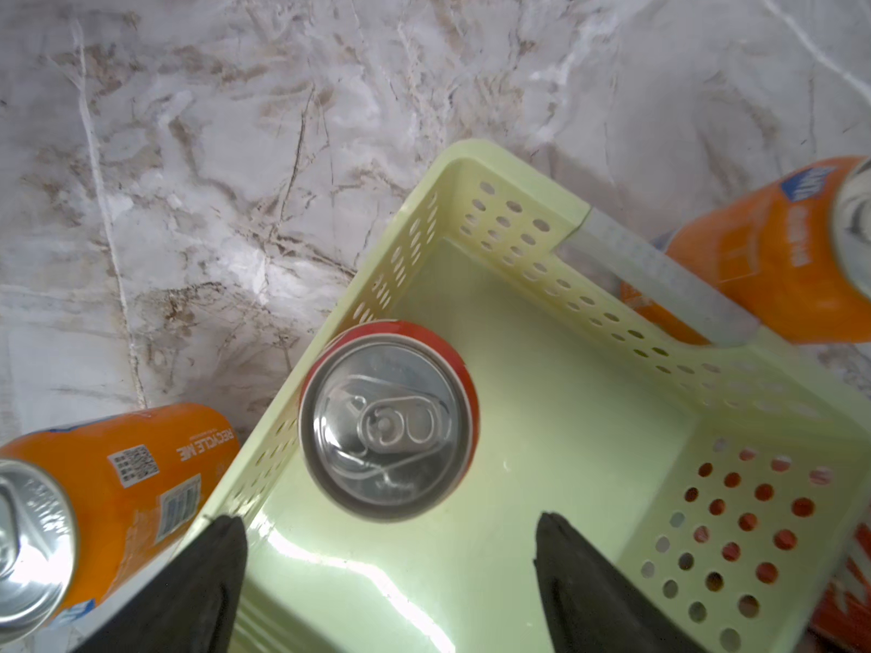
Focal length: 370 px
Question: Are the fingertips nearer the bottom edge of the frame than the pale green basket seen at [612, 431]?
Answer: yes

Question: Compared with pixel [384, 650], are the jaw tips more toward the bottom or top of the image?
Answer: top

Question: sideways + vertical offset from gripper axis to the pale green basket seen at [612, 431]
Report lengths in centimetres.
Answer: 13.3 right, 6.5 down

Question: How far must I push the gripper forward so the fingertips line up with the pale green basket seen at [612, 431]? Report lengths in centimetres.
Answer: 11.1

